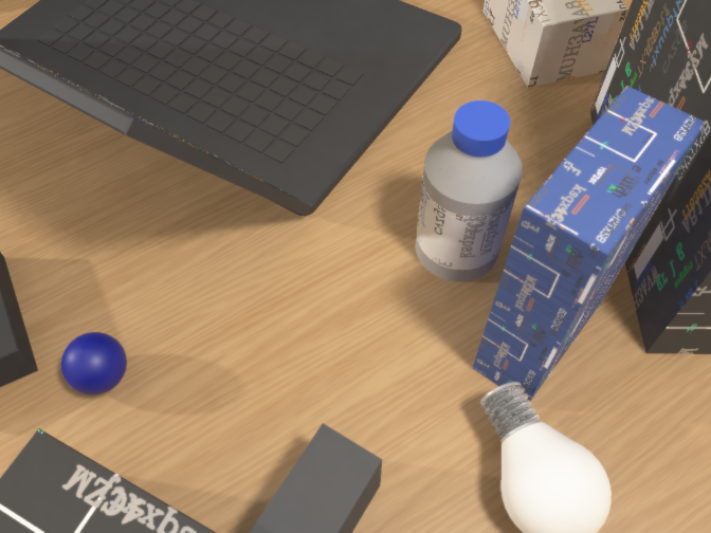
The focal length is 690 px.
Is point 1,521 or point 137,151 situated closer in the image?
point 1,521

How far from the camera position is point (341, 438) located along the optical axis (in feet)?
1.173

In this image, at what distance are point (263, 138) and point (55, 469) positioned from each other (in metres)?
0.283

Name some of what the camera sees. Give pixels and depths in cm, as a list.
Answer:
- ball (93, 363): 39.6 cm
- box (581, 236): 28.4 cm
- laptop (225, 77): 55.7 cm

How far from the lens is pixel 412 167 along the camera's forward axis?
1.701 ft

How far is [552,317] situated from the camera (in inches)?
13.21

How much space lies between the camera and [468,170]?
386 millimetres

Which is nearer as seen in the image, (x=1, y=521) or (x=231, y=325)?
(x=1, y=521)

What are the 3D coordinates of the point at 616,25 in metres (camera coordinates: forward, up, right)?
(0.531, 0.181, 0.196)

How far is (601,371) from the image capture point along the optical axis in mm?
429

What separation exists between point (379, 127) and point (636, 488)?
30.0cm

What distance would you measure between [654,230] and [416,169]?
171mm

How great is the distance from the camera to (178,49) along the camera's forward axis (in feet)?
1.891

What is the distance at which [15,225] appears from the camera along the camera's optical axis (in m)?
0.494

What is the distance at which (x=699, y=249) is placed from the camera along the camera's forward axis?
366 millimetres

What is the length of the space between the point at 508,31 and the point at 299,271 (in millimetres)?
274

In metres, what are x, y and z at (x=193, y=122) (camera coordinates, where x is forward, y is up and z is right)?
(0.531, 0.112, -0.126)
